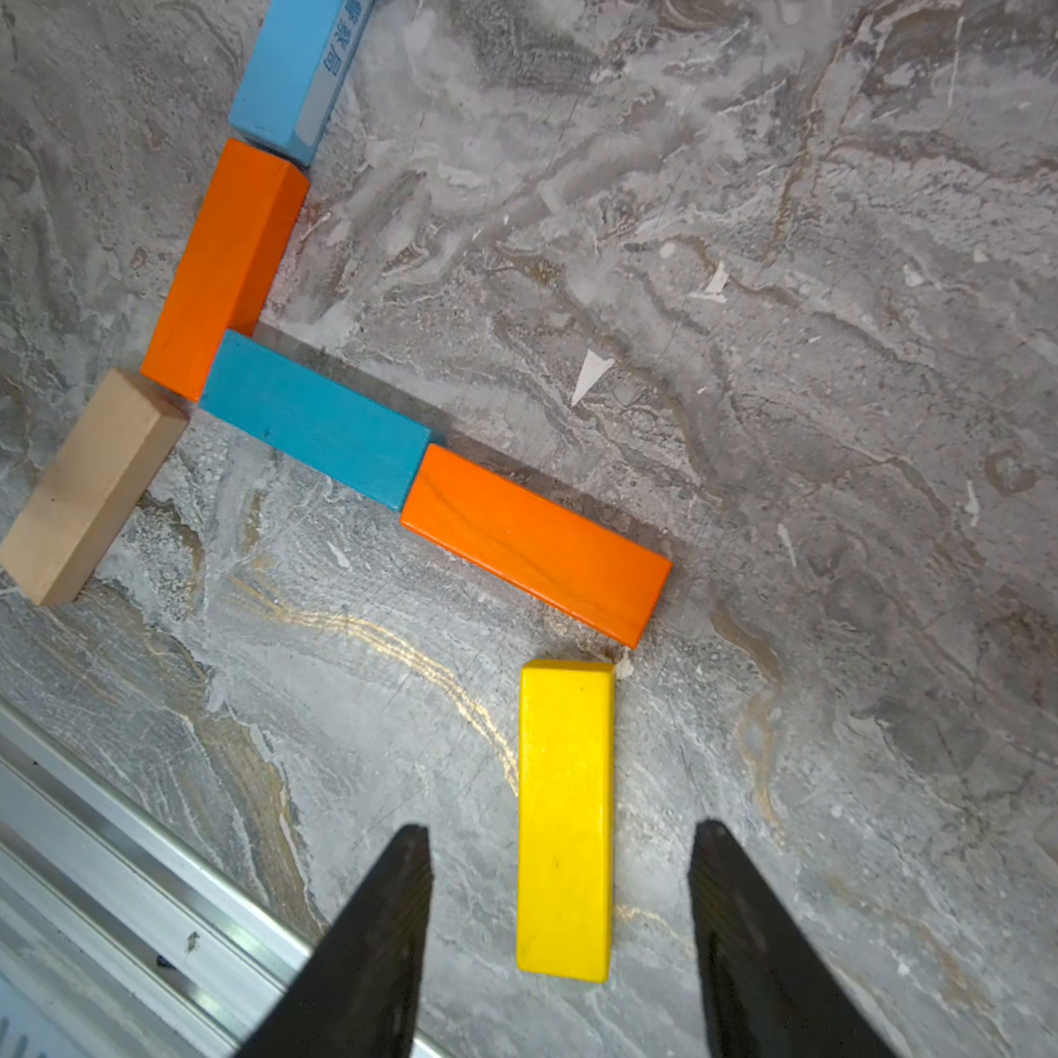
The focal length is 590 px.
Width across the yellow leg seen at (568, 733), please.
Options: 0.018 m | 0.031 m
0.031 m
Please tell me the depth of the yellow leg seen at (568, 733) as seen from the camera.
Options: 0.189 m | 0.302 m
0.189 m
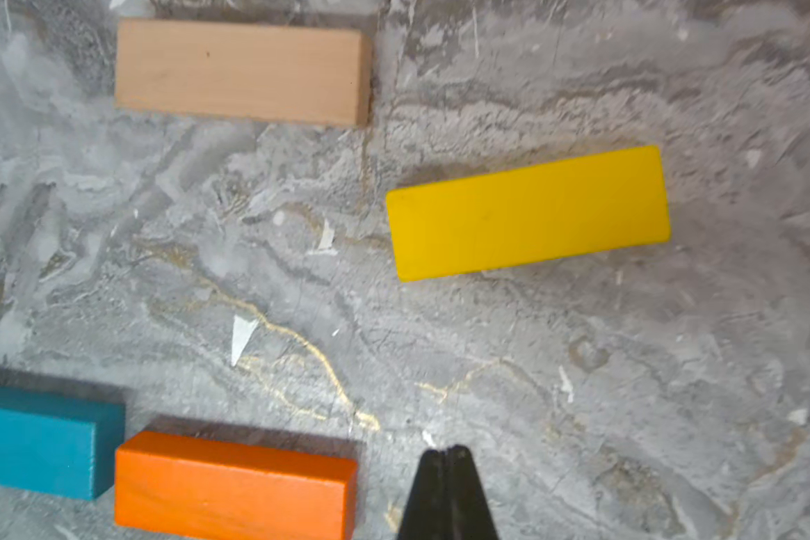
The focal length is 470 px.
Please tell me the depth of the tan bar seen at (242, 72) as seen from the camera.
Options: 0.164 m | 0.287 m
0.164 m
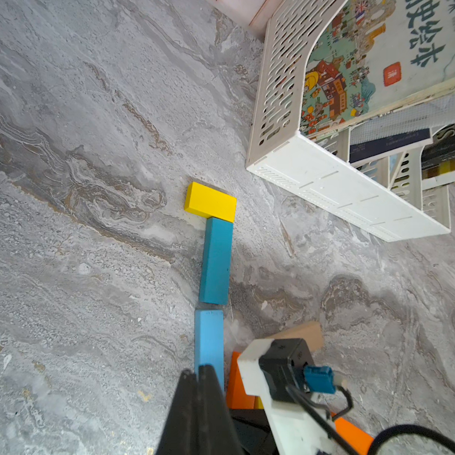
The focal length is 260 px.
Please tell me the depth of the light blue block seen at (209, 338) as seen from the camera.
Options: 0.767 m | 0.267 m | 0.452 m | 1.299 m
0.267 m
